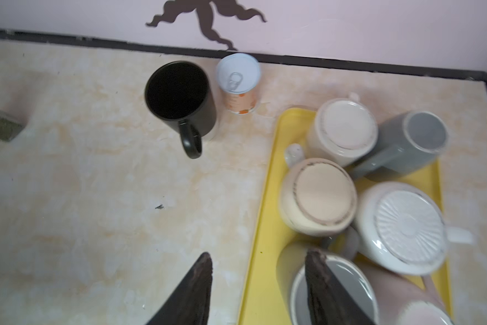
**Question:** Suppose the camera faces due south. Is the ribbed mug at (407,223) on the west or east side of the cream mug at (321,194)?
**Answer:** west

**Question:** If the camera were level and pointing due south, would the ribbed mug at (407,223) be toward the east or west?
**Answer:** west

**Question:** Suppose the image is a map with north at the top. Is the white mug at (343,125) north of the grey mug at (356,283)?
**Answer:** yes

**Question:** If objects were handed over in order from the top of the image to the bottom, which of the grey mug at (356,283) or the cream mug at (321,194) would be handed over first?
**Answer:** the cream mug

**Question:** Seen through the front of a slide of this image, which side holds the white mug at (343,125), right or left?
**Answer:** right

